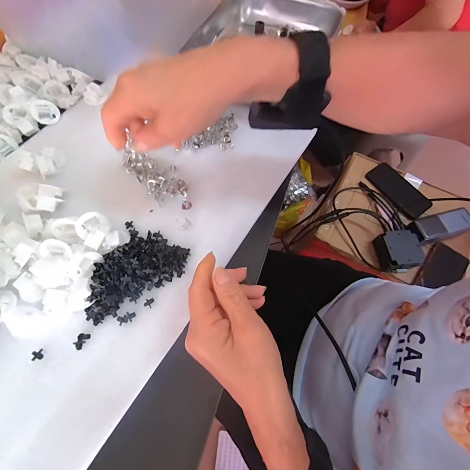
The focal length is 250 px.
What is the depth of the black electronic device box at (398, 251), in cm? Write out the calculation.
Endpoints: (374, 251), (423, 251)
True size ≈ 11.0 cm
Size in pixels = 423 - 374 = 49 px
Distance = focal length · true size / size in pixels = 250 · 11.0 / 49 = 56.1 cm
